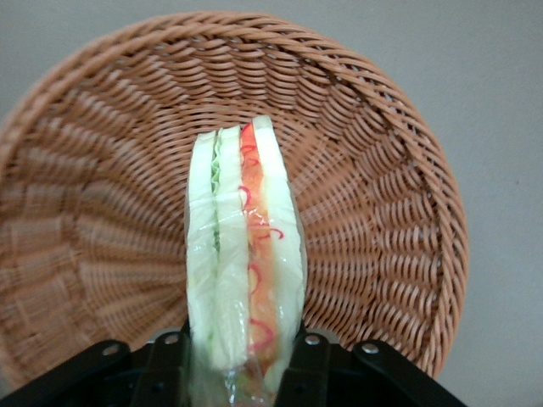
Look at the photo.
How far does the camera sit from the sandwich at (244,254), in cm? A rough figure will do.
14
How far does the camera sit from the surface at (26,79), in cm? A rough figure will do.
24
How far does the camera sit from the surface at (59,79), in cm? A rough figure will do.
18
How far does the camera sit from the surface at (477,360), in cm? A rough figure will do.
26
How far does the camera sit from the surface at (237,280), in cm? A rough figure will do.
13
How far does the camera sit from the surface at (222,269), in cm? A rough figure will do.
14
